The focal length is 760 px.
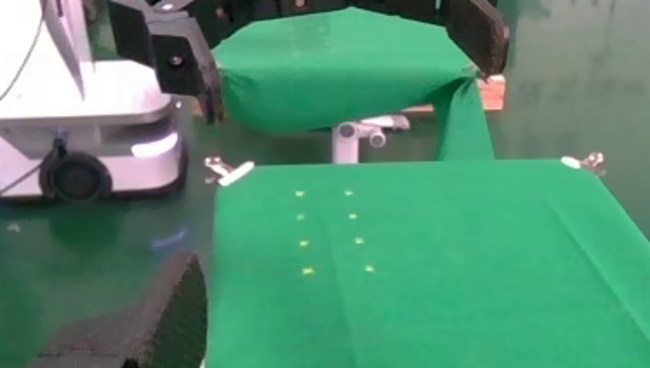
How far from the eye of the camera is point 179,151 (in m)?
2.067

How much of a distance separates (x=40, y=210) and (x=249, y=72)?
32.74 inches

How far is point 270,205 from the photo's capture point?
1.036 meters

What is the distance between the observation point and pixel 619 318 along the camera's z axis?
802 millimetres

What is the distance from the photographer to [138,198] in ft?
6.658

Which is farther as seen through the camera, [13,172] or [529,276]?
[13,172]

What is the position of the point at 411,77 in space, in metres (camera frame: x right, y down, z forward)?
(0.169, -0.206, 1.475)

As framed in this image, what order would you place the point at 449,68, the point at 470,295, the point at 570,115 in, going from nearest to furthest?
the point at 470,295, the point at 449,68, the point at 570,115

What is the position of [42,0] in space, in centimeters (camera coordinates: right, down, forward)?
(-64.5, -42.0, 183.9)

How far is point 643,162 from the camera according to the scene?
220.1 centimetres

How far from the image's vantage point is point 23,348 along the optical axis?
61.34 inches

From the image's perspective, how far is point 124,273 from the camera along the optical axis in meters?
1.752

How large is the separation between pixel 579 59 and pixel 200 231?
1.722 meters

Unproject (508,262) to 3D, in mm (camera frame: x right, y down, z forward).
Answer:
(224, 96, 903)

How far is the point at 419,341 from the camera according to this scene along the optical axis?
0.793 metres

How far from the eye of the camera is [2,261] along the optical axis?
71.73 inches

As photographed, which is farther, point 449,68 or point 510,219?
point 449,68

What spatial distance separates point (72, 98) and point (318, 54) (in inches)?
30.01

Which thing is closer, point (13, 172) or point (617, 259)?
point (617, 259)

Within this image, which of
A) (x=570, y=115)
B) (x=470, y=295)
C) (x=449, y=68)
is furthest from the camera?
(x=570, y=115)

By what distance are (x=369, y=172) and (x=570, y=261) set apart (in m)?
0.336

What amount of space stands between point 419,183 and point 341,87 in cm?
45.4

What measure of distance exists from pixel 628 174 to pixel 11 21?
1.666 metres
